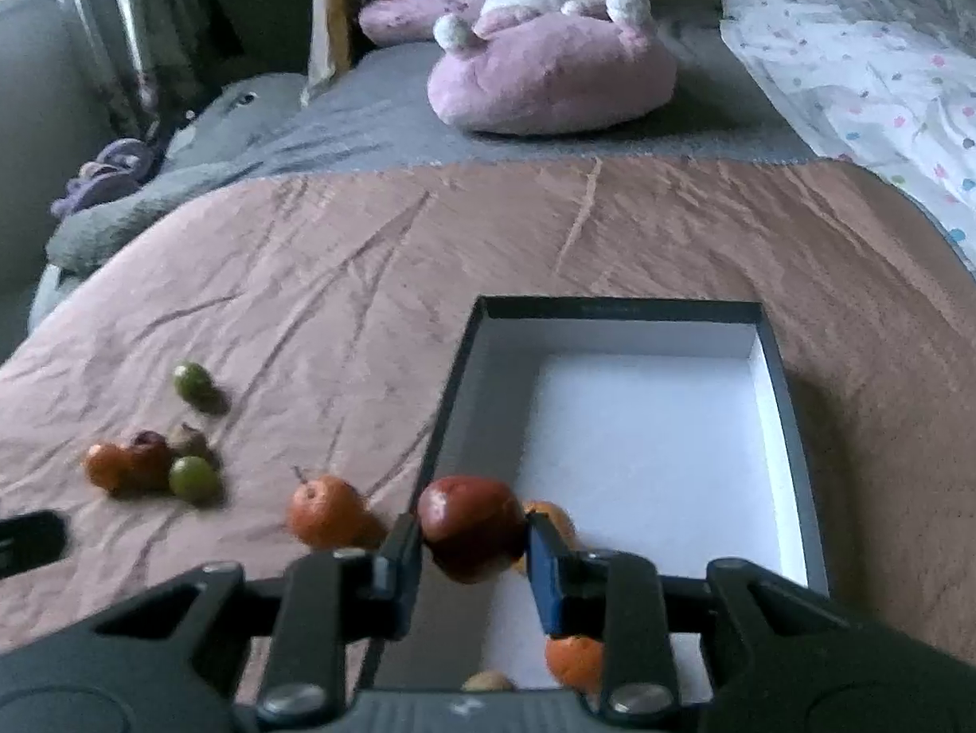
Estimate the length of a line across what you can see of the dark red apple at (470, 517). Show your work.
Actual span ≈ 2.6 cm
Edges: (454, 476), (494, 574)
Apparent span = √((494 − 454)² + (574 − 476)²) = 106 px
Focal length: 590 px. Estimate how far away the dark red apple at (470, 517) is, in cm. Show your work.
Depth = focal length × actual span / apparent span = 590 × 2.6 / 106 = 14.5 cm
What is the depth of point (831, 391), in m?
0.320
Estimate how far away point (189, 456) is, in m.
0.345
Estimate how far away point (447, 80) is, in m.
0.650
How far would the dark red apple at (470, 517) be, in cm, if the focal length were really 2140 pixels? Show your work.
Depth = focal length × actual span / apparent span = 2140 × 2.6 / 106 = 52.5 cm
